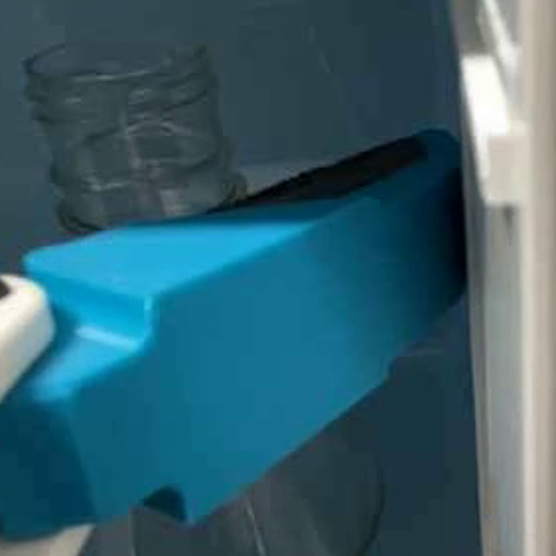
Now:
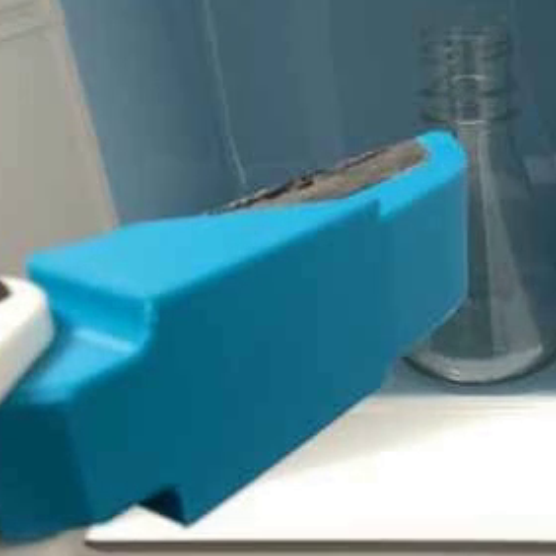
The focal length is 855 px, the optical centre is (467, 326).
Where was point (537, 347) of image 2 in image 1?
[324, 549]
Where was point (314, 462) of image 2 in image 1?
out of view
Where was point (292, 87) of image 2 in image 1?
out of view
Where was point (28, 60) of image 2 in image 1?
out of view
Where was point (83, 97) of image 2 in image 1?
out of view
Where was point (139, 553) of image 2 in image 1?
out of view
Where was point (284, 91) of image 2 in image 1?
out of view
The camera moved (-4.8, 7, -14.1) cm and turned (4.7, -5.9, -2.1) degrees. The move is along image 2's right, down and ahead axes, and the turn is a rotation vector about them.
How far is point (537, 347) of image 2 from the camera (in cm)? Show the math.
Same point in image 1: (324, 549)
Lens distortion: small
Corrected for the turn = (324, 549) rotated by (-4.7, 5.9, 2.1) degrees = (401, 619)
Shift in y = 619 - 347 = 272 px
Pixels from centre = 619 - 326 = 293 px
Depth = (focal length × move down - pixels from centre × move ahead) / shift = (855 × 7 - 293 × (-14.1)) / 272 = (5985 - (-4131.3)) / 272 = 10116.3 / 272 = 37.2 cm
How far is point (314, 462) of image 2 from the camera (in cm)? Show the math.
Same point in image 1: out of view, so can't triangulate
Depth ≈ 32.2 cm
